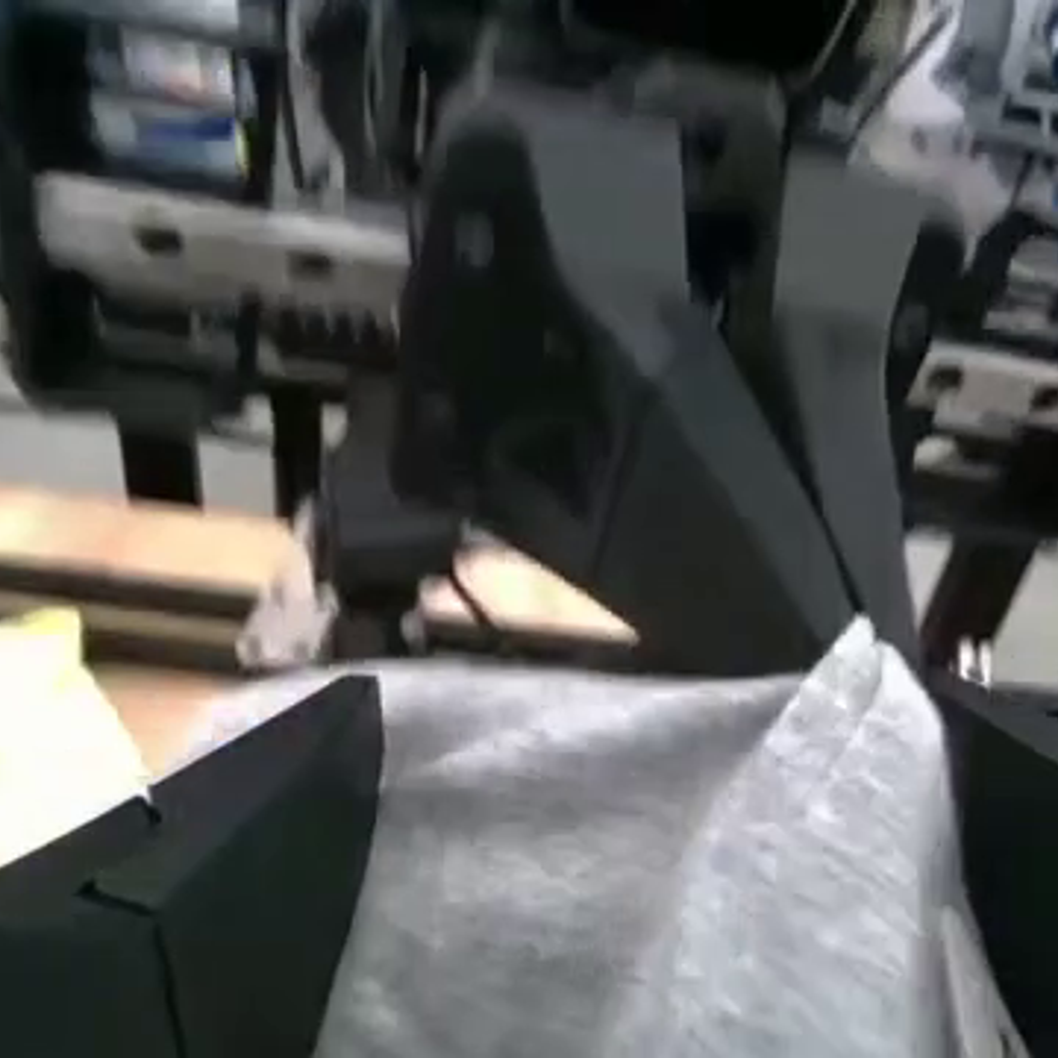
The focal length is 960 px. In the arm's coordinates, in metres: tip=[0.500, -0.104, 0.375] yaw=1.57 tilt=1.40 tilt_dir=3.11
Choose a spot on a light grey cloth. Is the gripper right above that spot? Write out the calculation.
Light grey cloth: at (601, 853)
Going straight down, the gripper lands at: (636, 705)
Gap right in the picture ≈ -0.005 m
Gap up in the picture ≈ -0.021 m
Picture right, in the arm's axes = (cos(yaw), sin(yaw)) = (cos(1.57), sin(1.57)) = (0.001, 1.000)
Picture up, in the arm's axes = (-sin(yaw), cos(yaw)) = (-1.000, 0.001)
Move = gap right × picture right + gap up × picture up = -0.005 × (0.001, 1.000) + (-0.021) × (-1.000, 0.001) = (0.021, -0.005) m
Goal = tip + move = (0.500, -0.104) + (0.021, -0.005) = (0.521, -0.109) m
Length of the move = √(0.021² + (-0.005)²) = 0.022 m
Lined up (within 0.02 m)? 0.022 ≥ 0.02, so no
